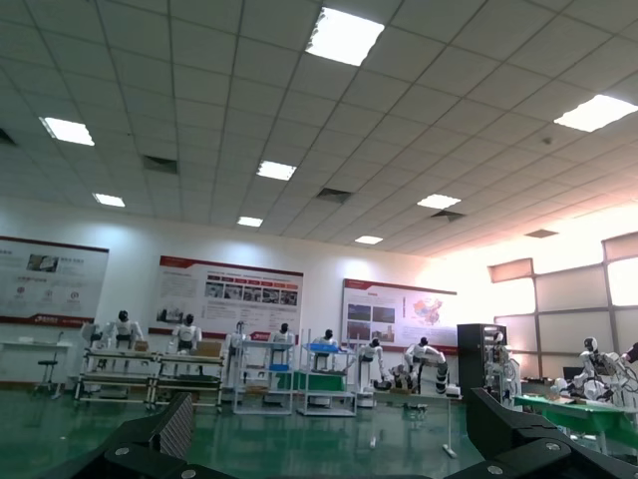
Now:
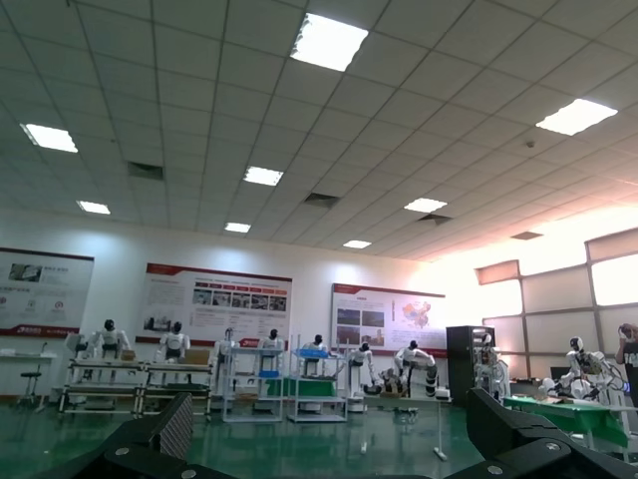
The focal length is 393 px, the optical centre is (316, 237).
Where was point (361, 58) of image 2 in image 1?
[376, 52]
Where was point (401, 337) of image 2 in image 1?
[411, 334]
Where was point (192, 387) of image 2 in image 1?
[204, 379]
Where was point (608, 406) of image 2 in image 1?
[622, 408]
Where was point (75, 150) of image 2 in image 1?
[91, 143]
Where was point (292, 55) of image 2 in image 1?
[307, 49]
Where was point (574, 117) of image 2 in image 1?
[594, 113]
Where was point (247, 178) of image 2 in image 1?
[260, 172]
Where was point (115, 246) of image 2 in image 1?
[129, 239]
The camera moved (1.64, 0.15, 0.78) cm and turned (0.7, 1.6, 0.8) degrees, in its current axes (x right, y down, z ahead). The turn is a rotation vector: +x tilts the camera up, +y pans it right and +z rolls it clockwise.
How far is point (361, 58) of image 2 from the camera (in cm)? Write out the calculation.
Same point in image 1: (376, 52)
Lens distortion: small
Corrected for the turn = (376, 52) rotated by (-0.7, -1.6, -0.8) degrees = (362, 58)
Disparity in x = 362 - 361 = 1 px, too small to triangulate
Estimated depth ~ 353.8 cm
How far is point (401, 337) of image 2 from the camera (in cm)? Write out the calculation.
Same point in image 1: (411, 334)
Lens distortion: small
Corrected for the turn = (411, 334) rotated by (-0.7, -1.6, -0.8) degrees = (401, 337)
Disparity in x = 401 - 401 = 0 px, too small to triangulate
Estimated depth ~ 926.9 cm
